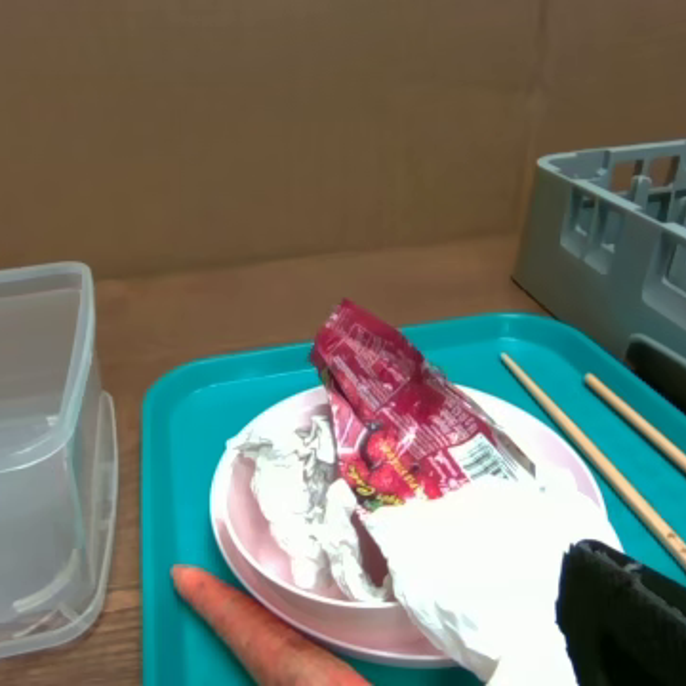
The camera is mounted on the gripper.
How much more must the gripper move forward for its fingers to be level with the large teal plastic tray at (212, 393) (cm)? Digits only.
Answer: 29.6
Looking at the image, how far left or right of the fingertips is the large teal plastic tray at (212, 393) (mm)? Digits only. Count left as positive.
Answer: +37
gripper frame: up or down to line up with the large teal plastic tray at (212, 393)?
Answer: down
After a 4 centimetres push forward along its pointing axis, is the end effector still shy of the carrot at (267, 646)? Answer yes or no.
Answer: Yes
